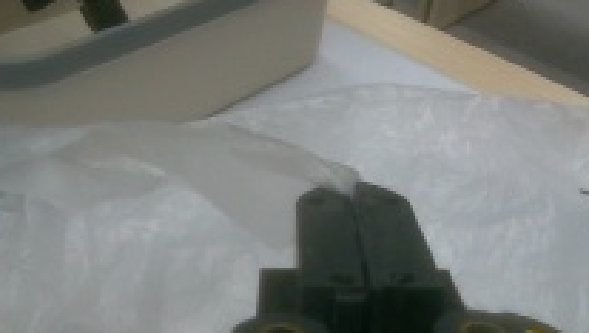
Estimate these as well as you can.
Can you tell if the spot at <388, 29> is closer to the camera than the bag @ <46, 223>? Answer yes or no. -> No
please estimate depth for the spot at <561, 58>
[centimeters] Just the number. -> 194.7
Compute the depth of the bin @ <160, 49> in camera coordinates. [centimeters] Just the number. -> 33.6
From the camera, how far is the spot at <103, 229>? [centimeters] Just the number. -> 30.7
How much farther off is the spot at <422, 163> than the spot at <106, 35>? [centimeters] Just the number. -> 8.2
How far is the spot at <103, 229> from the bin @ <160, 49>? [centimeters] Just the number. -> 10.1
